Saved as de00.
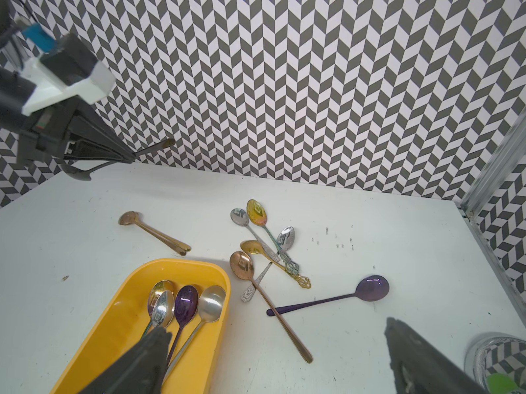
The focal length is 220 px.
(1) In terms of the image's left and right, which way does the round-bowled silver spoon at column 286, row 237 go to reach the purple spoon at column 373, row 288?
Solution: right
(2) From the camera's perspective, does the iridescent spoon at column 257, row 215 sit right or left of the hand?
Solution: left
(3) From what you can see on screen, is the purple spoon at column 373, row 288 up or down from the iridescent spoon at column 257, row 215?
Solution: down
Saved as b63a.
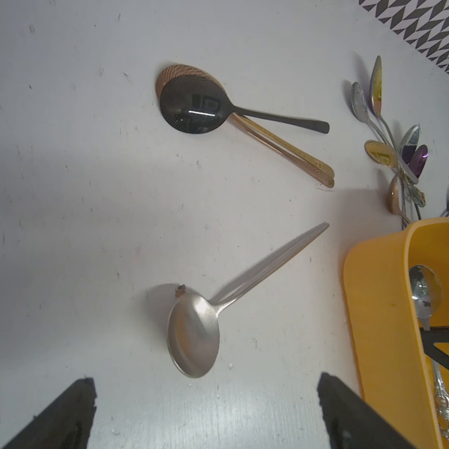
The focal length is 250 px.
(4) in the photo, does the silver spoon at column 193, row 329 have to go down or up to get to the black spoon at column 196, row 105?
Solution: up
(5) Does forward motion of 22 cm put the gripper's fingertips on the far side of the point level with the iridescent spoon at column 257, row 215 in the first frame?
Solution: no
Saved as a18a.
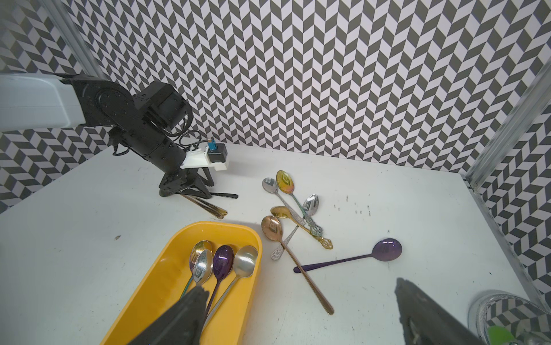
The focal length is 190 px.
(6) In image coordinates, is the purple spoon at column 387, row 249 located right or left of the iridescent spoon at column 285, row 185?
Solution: right
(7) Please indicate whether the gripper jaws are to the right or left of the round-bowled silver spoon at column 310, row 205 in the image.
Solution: left
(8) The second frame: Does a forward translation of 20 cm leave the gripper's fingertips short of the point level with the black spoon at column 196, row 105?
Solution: no
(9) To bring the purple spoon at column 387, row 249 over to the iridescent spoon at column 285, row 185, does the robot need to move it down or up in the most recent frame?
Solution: up
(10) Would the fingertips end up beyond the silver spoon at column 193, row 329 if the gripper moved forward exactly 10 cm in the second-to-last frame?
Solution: yes
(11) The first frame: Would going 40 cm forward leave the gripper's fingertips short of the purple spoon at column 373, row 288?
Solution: no
